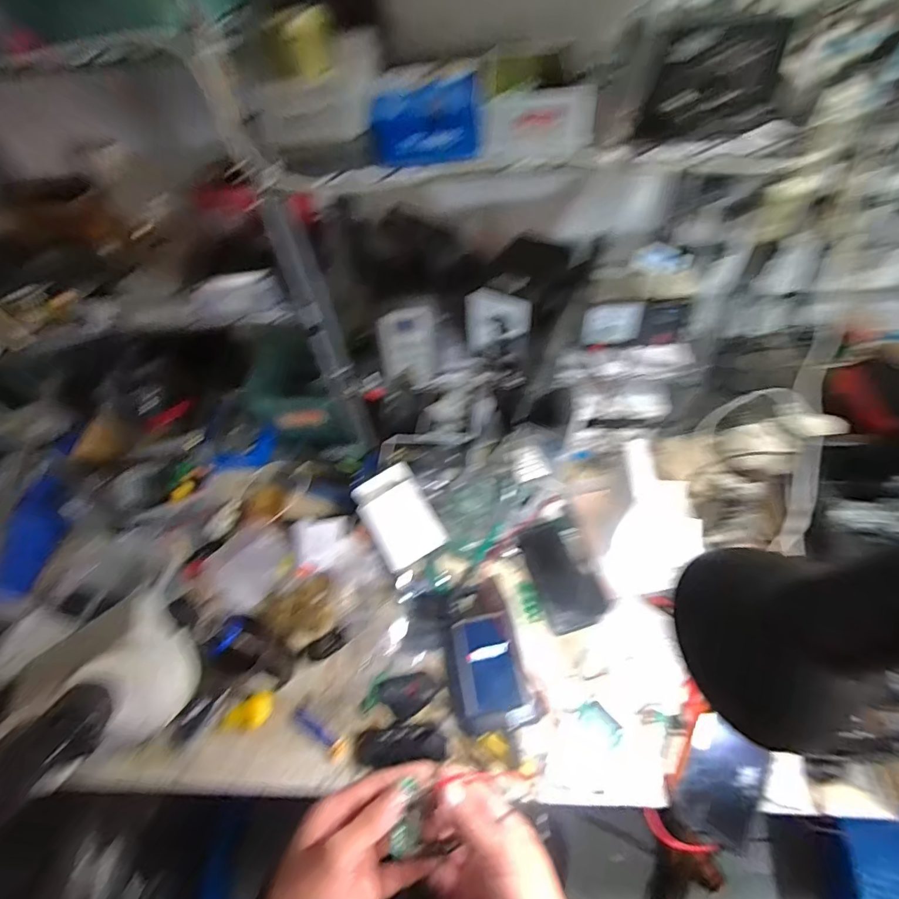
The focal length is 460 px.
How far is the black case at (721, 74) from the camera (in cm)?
40.4
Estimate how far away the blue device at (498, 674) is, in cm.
60.5
